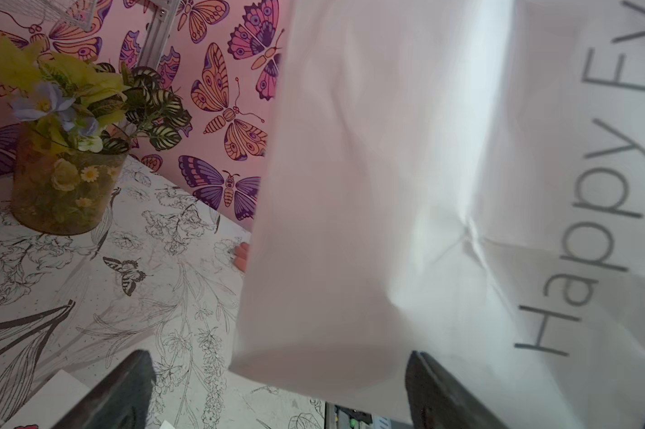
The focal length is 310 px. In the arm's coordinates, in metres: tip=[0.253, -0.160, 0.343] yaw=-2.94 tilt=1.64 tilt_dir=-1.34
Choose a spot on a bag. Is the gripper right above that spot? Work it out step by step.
Bag: at (501, 172)
Spot straight below the gripper: below the image
Gap right in the image ≈ 0.040 m
Gap up in the image ≈ 0.025 m
Image right, in the arm's axes = (cos(yaw), sin(yaw)) = (cos(-2.94), sin(-2.94)) = (-0.980, -0.200)
Image up, in the arm's axes = (-sin(yaw), cos(yaw)) = (0.200, -0.980)
Move = gap right × image right + gap up × image up = 0.040 × (-0.980, -0.200) + 0.025 × (0.200, -0.980) = (-0.034, -0.033) m
Goal = tip + move = (0.253, -0.160) + (-0.034, -0.033) = (0.219, -0.193) m
Length of the move = √((-0.034)² + (-0.033)²) = 0.047 m
Lined up (within 0.02 m)? 0.047 ≥ 0.02, so no
